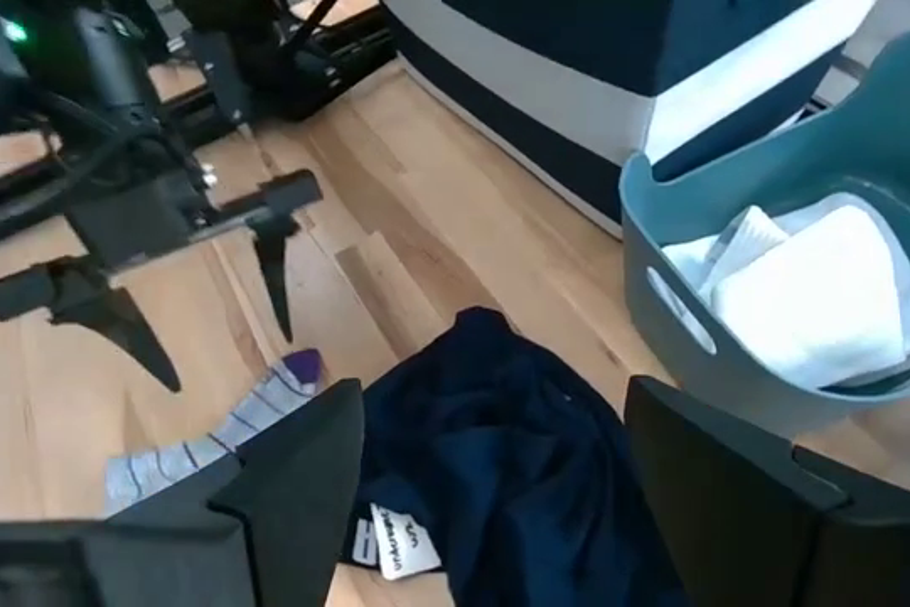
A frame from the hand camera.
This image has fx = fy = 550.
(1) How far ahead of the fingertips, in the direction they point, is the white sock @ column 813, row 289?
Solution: Estimated 22 centimeters.
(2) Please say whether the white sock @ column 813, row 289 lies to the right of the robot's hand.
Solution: Yes
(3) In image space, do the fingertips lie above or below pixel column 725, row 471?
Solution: In the photo, the fingertips are above pixel column 725, row 471.
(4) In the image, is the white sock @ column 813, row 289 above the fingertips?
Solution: Yes.
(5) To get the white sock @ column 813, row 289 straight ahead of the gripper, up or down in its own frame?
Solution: Move down.
